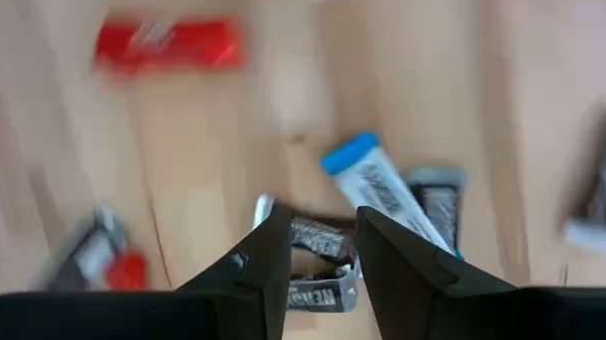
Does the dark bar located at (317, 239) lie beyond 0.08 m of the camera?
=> yes
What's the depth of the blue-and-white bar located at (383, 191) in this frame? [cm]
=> roughly 18.0 cm
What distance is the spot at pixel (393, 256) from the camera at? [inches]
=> roughly 3.0 in
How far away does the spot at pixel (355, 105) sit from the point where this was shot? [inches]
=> roughly 7.4 in
